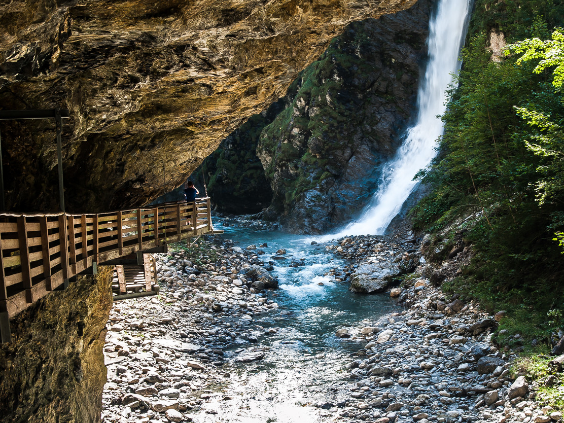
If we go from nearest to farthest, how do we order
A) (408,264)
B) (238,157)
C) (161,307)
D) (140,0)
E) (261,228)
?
(140,0)
(161,307)
(408,264)
(261,228)
(238,157)

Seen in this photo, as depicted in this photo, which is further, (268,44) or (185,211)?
(185,211)

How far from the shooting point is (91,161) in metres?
13.1

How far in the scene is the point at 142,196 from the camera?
1664cm

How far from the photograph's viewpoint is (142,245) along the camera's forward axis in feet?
41.6

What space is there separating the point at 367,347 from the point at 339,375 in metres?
2.06

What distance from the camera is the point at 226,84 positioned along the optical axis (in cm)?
1255

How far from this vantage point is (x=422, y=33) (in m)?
42.8

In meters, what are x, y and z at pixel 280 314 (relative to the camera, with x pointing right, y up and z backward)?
(-0.02, -4.40, -20.60)

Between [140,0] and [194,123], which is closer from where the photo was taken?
[140,0]

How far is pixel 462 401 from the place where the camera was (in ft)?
37.2

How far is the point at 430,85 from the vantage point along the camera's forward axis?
1578 inches

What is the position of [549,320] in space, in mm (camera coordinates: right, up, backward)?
(7534, -3089, -12811)

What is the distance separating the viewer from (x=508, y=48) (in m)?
12.3

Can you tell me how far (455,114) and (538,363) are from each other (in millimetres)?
15684

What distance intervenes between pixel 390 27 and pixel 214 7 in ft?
128

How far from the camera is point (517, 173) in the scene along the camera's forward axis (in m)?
15.7

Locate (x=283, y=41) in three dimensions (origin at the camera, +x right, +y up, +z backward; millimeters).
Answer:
(71, 4348, -12430)

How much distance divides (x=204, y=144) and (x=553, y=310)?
11.8 metres

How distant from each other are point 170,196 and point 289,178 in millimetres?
16653

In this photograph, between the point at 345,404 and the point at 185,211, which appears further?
the point at 185,211

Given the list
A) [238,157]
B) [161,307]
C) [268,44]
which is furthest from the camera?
[238,157]

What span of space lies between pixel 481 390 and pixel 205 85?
33.7 ft
